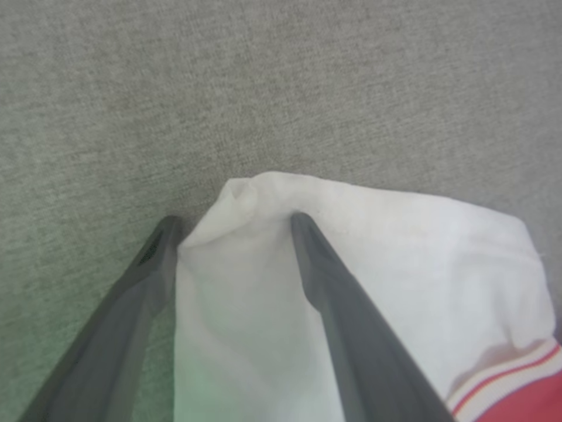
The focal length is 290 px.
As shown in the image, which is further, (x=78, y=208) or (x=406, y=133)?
(x=406, y=133)

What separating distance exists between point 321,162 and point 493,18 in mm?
105

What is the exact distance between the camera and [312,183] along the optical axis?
0.345 feet

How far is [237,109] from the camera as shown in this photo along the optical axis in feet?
0.316

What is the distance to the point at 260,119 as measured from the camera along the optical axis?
0.098 m

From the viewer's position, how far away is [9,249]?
0.257 feet

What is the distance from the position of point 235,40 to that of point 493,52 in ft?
0.366

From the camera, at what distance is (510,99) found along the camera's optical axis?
5.11 inches

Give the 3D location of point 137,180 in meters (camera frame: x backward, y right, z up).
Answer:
(-0.088, -0.046, 0.010)

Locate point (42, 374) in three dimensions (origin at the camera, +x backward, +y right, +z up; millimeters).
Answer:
(-83, -76, -53)

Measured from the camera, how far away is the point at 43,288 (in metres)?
0.082

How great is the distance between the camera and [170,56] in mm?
90

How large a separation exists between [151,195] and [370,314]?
0.072 m

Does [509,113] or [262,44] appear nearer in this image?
[262,44]

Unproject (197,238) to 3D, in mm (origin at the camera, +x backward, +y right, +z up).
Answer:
(-96, -28, -9)

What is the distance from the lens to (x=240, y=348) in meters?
0.100

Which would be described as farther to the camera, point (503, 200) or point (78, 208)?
point (503, 200)

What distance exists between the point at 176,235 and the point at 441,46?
0.127 m

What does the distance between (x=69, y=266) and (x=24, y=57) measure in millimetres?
67

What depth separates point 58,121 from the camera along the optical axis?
0.265 ft

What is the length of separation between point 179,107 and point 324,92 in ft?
0.170
